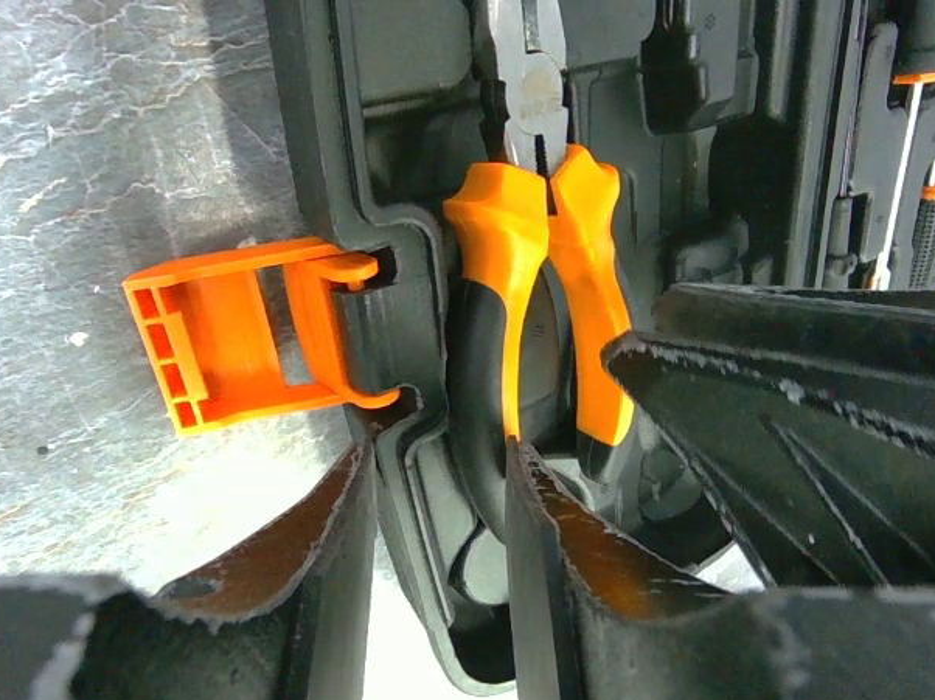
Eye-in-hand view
Does the TCP fall short of the orange latch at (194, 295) after 0.8 centimetres along its heading? Return a boolean.
true
Estimate the distance between the fingertips and the orange-and-black pliers. Say it as you would aloud.
six centimetres
The orange latch sits on which side of the fingers, left or right?
left
